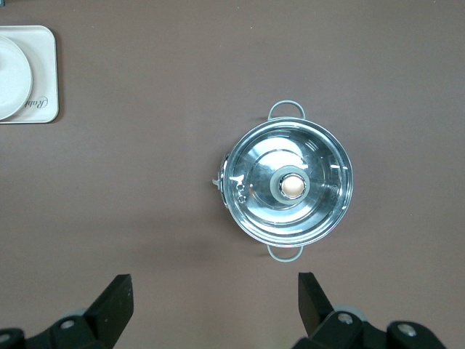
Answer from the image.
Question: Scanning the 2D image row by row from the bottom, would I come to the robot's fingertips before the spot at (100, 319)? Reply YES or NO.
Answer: NO

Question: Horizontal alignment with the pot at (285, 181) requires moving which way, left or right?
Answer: right

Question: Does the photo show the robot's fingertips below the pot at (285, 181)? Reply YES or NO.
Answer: YES

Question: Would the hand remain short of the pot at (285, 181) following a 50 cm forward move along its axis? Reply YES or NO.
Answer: NO

